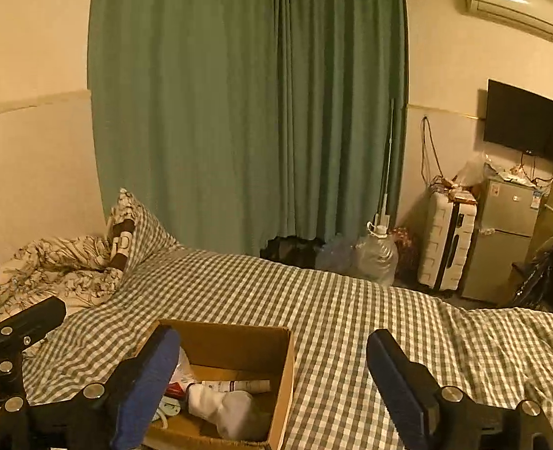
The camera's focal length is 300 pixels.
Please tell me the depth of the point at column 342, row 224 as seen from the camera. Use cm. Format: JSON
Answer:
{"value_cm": 235.3}
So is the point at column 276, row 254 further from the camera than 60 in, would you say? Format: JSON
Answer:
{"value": true}
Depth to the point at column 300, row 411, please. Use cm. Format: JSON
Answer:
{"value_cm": 39.7}
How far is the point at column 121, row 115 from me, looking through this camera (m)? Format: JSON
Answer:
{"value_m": 0.925}
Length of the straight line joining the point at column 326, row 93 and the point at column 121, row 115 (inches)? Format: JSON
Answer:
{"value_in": 63.0}
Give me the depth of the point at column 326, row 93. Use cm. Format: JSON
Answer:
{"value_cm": 210.2}
